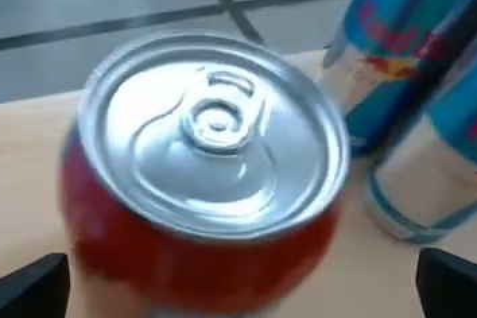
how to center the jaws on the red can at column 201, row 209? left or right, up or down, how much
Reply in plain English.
Slide 9 mm left and 24 mm up.
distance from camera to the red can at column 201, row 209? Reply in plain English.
That's 86 mm.
